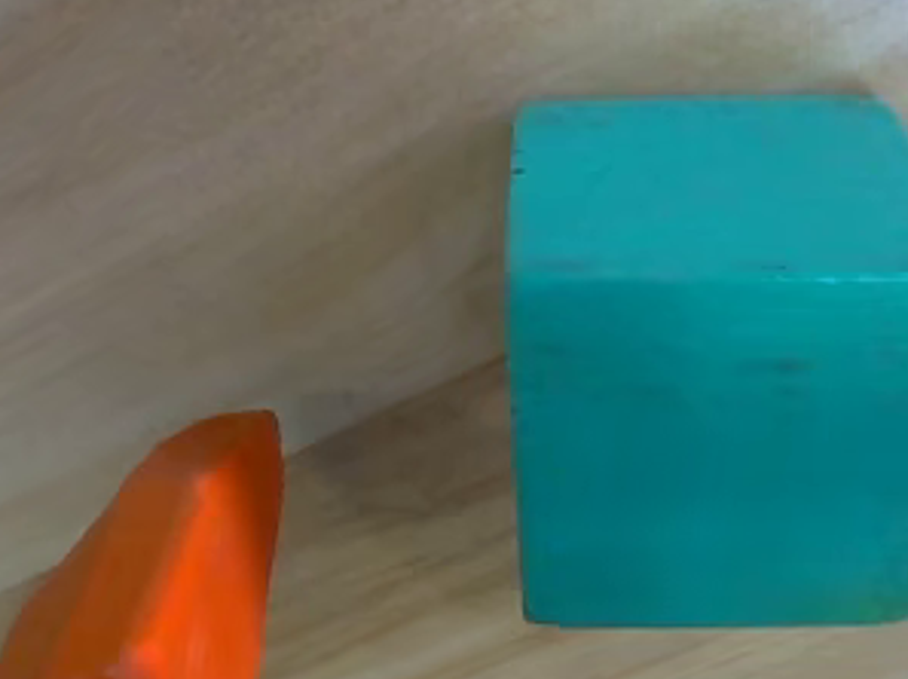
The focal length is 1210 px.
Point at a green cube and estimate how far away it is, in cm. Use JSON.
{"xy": [747, 279], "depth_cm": 9.9}
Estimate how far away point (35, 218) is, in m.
0.141
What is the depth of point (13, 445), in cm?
16.0
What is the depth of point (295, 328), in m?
0.149
